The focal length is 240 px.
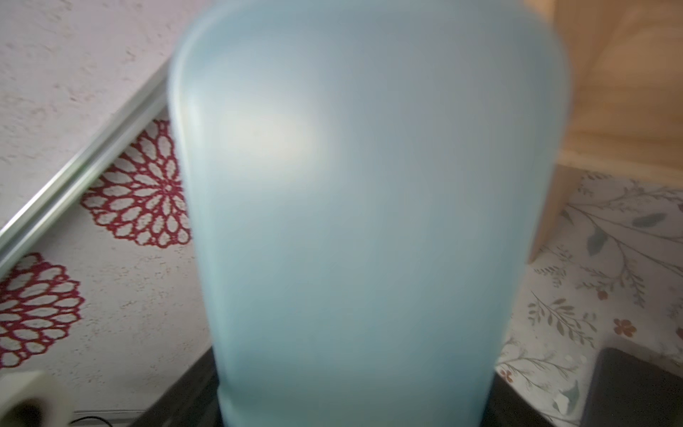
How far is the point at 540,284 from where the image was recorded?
0.985ft

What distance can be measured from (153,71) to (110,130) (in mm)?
94

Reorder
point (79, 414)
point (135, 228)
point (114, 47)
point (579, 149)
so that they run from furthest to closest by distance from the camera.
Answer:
point (79, 414)
point (135, 228)
point (114, 47)
point (579, 149)

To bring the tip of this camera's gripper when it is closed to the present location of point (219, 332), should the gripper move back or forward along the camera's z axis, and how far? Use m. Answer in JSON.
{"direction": "back", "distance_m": 0.025}

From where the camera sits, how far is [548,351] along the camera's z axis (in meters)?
0.27

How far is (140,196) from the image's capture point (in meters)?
0.38

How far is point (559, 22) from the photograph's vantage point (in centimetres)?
11.8

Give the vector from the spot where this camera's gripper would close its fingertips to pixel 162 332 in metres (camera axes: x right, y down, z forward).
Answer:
(-0.358, 0.182, 0.388)

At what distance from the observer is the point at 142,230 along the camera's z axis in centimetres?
39.6

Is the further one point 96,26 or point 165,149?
point 165,149

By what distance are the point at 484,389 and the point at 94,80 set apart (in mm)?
468

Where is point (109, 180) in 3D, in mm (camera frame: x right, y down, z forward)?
(-335, -38, 349)

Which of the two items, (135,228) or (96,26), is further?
(135,228)

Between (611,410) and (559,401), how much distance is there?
0.04 m

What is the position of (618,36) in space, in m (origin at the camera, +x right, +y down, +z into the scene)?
(0.210, -0.121, 0.179)

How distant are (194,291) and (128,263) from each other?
0.13 meters

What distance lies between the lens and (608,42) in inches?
7.09

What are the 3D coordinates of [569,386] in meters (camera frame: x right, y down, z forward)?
(0.240, 0.172, 0.248)

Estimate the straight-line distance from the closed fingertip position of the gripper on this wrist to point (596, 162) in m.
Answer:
0.19

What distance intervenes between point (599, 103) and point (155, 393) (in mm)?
815

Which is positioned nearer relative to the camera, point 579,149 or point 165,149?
point 579,149

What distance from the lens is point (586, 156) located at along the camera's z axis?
0.15 m

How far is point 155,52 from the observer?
0.33 metres

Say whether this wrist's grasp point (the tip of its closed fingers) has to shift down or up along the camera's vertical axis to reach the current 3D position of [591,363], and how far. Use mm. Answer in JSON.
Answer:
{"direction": "down", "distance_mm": 99}

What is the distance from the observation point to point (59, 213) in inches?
12.31

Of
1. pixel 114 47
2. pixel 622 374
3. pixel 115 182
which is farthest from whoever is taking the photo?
pixel 115 182

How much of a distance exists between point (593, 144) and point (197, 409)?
0.24m
